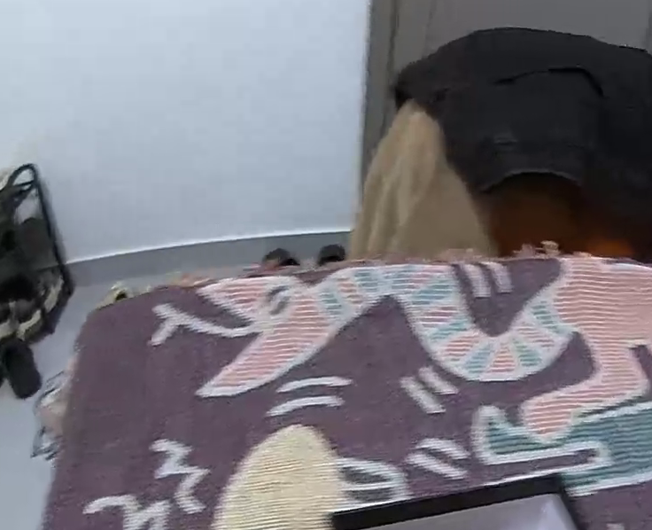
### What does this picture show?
It shows a patterned woven cloth in a room, with draped dark and tan fabric behind it and a shoe rack off to the left.

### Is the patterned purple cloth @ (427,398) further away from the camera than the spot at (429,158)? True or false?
False.

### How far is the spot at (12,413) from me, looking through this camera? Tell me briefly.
I'd estimate 1.353m.

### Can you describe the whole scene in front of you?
A purple woven cloth with a pink and teal snake-like design is spread out in the foreground, with the corner of a dark-edged object at the bottom. Behind it, dark and tan fabric is draped over something near a grey panel. A black rack holding shoes stands on the left, by a white wall.

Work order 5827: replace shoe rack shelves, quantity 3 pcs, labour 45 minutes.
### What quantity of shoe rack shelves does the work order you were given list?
3 pcs

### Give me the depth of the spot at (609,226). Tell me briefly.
About 0.641m.

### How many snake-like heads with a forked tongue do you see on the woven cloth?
Just one

